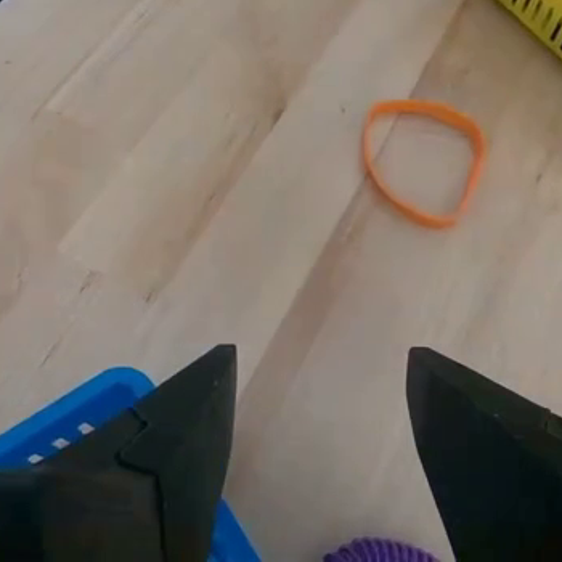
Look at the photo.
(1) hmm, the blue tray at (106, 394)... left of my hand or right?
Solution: left
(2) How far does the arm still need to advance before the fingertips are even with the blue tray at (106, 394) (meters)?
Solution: ~0.016m
